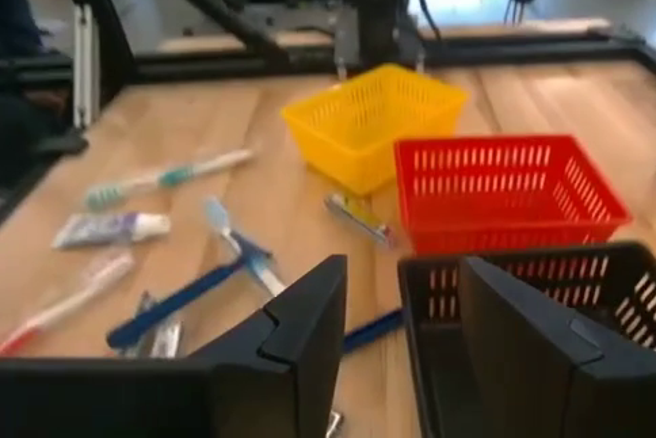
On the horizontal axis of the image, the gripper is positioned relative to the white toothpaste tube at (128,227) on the right.
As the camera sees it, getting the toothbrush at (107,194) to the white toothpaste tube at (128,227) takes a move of 44 millimeters to the right, 27 millimeters down and 46 millimeters back.
